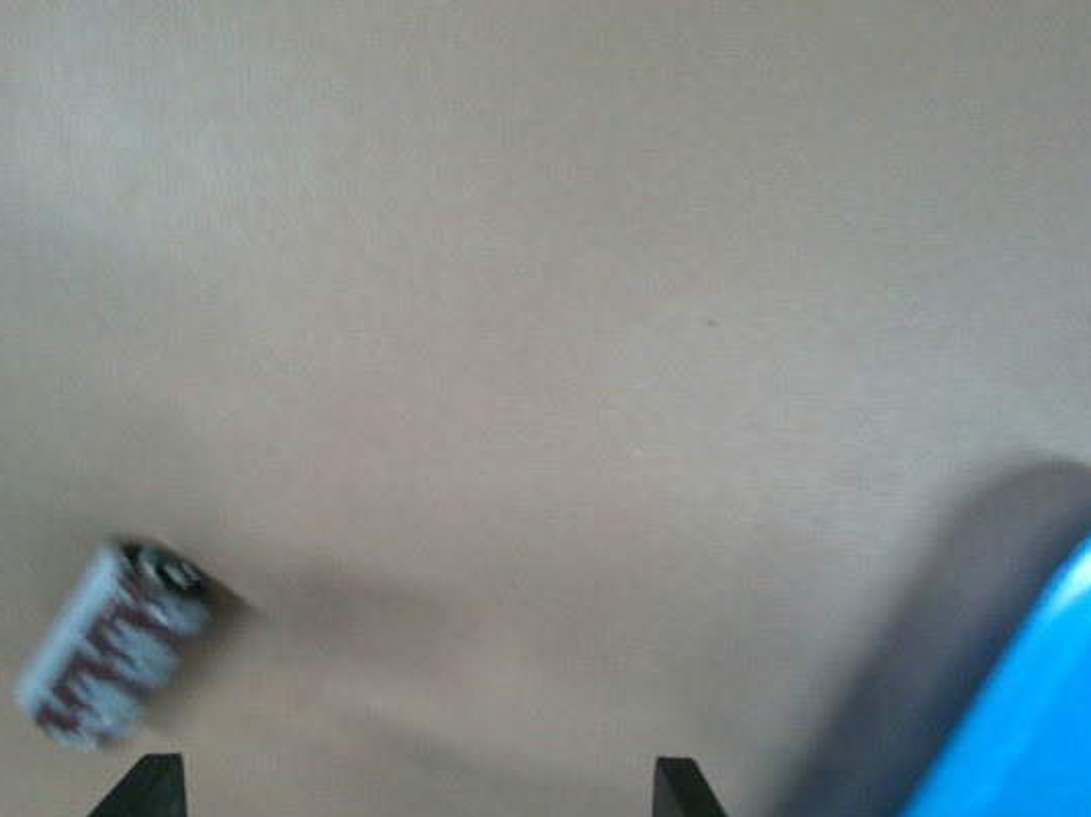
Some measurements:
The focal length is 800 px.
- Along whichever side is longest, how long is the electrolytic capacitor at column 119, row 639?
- The estimate for the length of the electrolytic capacitor at column 119, row 639 is 2.1 inches.
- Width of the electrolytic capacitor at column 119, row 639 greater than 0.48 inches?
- Yep
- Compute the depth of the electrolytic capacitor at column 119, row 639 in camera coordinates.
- Along the camera's viewing axis, the electrolytic capacitor at column 119, row 639 is 7.5 inches out.
